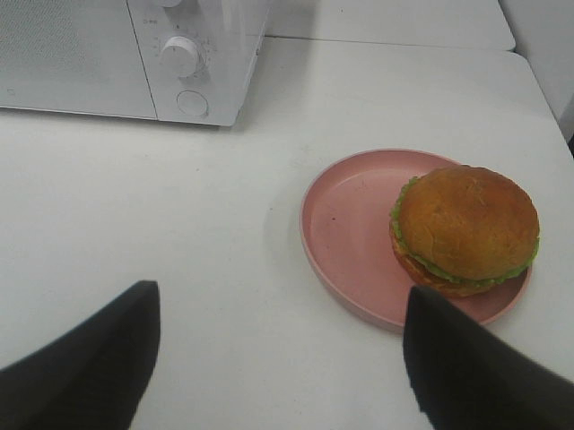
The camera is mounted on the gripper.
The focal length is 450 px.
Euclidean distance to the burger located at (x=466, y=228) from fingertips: 25.6 cm.
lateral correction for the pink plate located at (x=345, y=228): Right.
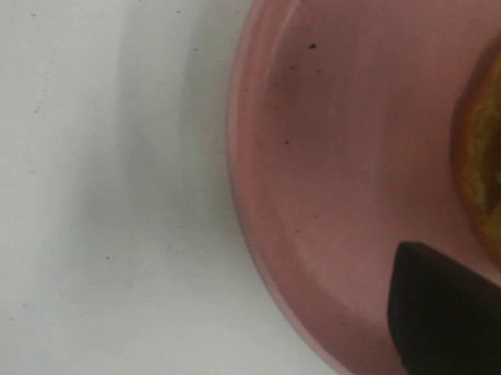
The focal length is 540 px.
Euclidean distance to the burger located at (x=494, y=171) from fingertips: 14.7 cm.
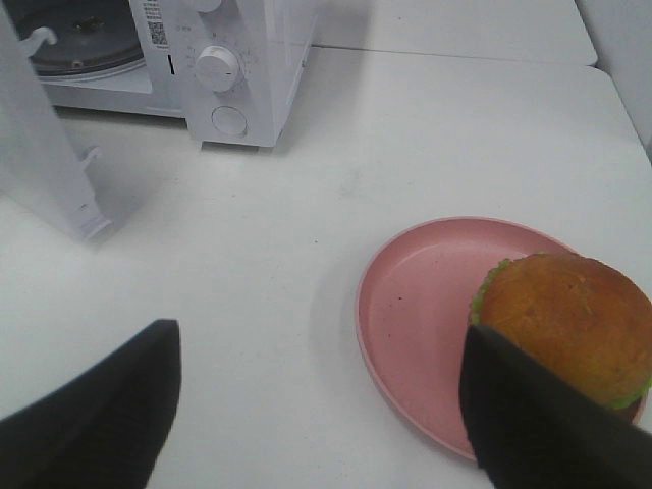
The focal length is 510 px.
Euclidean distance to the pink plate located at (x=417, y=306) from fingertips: 28.7 cm.
